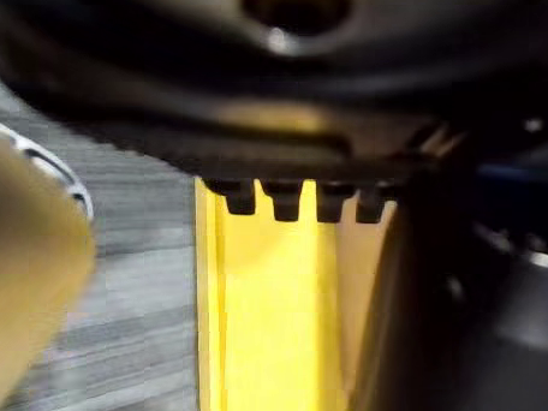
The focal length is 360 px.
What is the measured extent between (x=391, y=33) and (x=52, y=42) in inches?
1.56

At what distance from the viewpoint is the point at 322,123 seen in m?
0.051

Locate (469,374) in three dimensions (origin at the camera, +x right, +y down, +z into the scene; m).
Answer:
(0.027, 0.023, 0.045)

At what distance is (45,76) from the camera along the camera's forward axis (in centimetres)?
5.0

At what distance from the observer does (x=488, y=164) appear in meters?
0.053

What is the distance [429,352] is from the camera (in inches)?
1.96

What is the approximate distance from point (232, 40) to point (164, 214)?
25.32 inches

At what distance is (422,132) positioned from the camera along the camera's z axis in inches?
1.99

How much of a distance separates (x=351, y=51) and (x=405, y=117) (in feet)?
0.040

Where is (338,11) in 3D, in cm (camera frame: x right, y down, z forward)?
(0.7, -2.1, 4.2)

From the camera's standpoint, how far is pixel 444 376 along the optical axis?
0.047m

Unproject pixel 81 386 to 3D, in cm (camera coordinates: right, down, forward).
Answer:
(-32.1, 30.4, 61.8)

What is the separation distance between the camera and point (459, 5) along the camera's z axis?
39 millimetres

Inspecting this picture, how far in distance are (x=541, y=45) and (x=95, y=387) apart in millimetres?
746

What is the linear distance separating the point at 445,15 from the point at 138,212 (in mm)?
656

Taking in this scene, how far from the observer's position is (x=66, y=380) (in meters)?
0.612

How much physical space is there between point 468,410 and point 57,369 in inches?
28.40

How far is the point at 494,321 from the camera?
43 millimetres
